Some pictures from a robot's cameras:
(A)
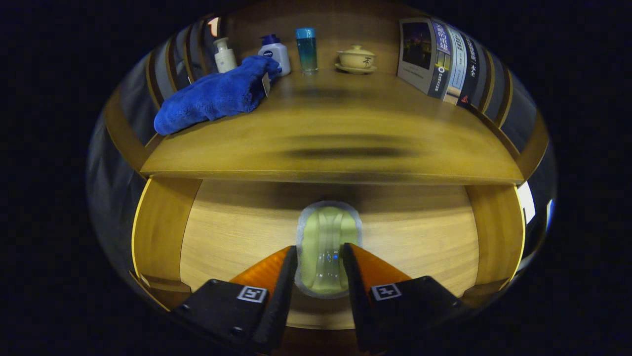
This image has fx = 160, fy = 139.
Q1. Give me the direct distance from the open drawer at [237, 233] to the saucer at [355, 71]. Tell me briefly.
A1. About 40 cm.

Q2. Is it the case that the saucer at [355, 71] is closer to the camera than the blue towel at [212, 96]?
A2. no

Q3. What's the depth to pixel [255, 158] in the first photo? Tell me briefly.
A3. Approximately 13 cm.

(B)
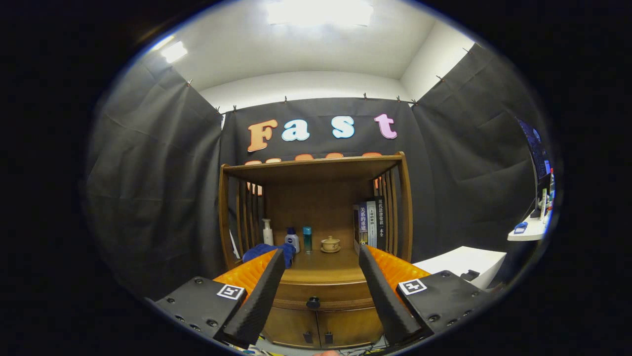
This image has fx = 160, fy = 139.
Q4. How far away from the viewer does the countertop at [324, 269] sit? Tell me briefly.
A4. Close to 50 cm.

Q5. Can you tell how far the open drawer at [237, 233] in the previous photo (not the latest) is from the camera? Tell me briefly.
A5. Close to 19 cm.

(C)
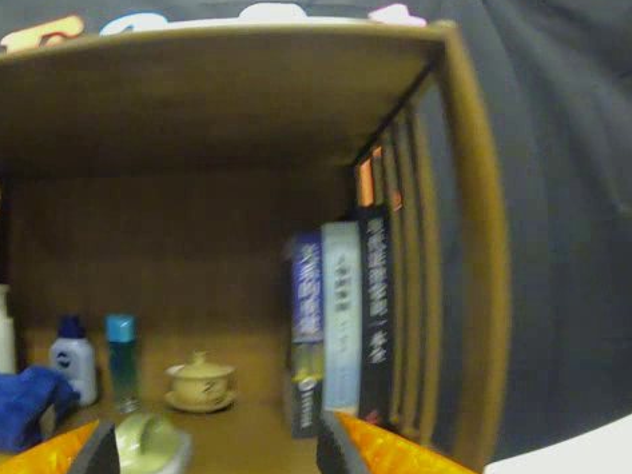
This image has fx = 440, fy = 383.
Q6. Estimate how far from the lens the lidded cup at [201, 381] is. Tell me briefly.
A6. Somewhere near 51 cm.

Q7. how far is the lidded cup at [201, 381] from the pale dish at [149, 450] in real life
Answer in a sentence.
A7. My estimate is 20 cm.

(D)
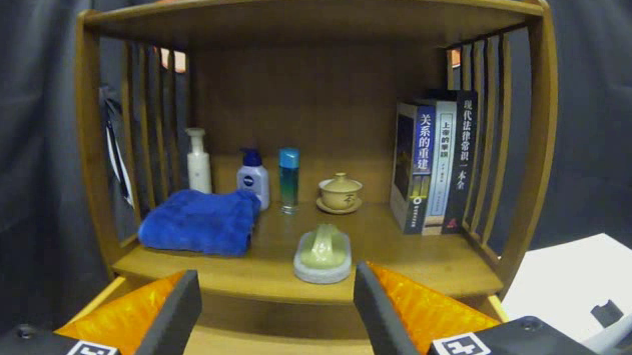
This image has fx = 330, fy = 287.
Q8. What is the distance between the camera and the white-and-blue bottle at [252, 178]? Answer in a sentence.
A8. That's 65 cm.

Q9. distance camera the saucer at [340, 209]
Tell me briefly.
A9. Looks like 67 cm.

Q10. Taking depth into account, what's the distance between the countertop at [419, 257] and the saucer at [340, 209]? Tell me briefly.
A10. Roughly 22 cm.

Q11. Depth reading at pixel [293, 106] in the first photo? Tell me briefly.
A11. Close to 18 cm.

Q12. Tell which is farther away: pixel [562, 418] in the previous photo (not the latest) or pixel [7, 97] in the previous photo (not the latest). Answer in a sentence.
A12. Pixel [562, 418] in the previous photo (not the latest) is deeper.

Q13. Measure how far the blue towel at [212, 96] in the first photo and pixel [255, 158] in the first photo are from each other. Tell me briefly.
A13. Around 11 cm, point to point.

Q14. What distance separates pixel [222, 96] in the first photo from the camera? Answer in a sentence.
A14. The camera is 13 cm from pixel [222, 96] in the first photo.

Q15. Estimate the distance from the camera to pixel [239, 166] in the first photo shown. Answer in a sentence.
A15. I'd say 12 cm.

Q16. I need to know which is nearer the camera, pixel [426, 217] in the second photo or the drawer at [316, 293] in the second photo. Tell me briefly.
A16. the drawer at [316, 293] in the second photo

